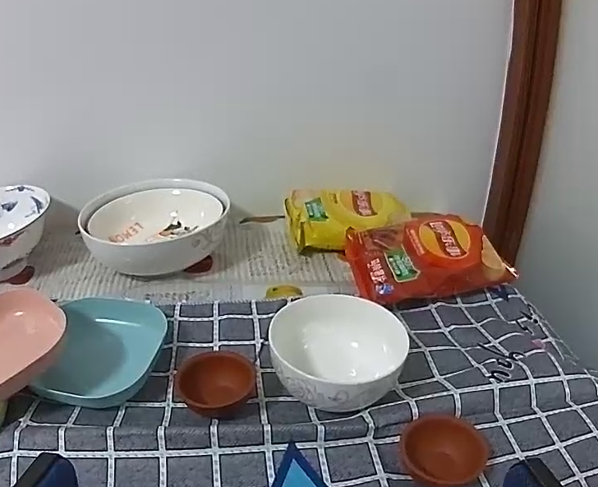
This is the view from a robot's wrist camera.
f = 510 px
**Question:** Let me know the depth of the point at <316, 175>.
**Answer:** approximately 75.3 centimetres

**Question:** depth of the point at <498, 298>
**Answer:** approximately 58.3 centimetres

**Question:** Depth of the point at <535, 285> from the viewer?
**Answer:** approximately 74.9 centimetres

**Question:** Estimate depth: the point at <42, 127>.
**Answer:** approximately 64.6 centimetres

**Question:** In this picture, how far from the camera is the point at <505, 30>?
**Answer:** approximately 68.7 centimetres

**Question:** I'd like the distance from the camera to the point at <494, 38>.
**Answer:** approximately 69.2 centimetres

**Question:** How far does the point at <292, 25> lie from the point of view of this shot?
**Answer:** approximately 64.9 centimetres

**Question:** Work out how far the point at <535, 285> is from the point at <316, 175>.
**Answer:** approximately 38.8 centimetres

